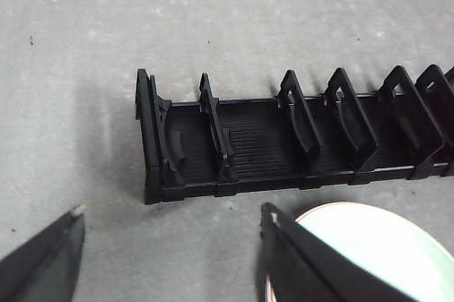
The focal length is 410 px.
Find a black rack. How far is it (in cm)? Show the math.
Pixel: (283, 145)
Opposite edges: (294, 72), (296, 186)
Span in the image = √((296 - 294)² + (186 - 72)²) = 114 px
True span ≈ 12.3 cm
Depth = focal length × true span / span in the image = 410 × 12.3 / 114 = 44.2 cm
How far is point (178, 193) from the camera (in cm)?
41.8
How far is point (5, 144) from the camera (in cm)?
44.2
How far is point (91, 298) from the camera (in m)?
0.37
